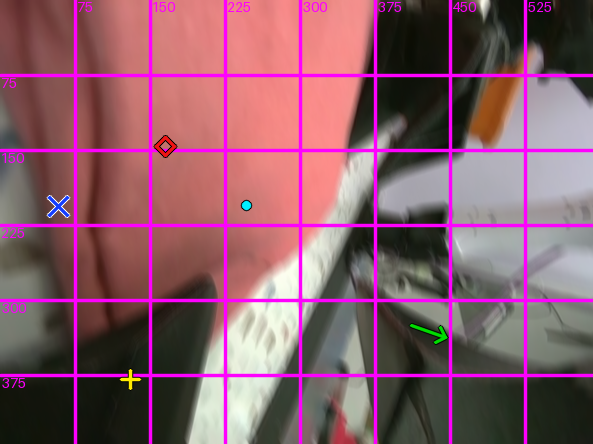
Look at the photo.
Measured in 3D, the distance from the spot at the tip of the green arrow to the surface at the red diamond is 8.9 cm.
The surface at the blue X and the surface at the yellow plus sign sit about 4.2 cm from each other.
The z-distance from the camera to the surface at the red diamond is 10.1 cm.
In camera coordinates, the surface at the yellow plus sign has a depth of 7.5 cm.
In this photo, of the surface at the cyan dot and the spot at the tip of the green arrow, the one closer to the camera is the spot at the tip of the green arrow.
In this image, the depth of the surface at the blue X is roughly 8.1 cm.
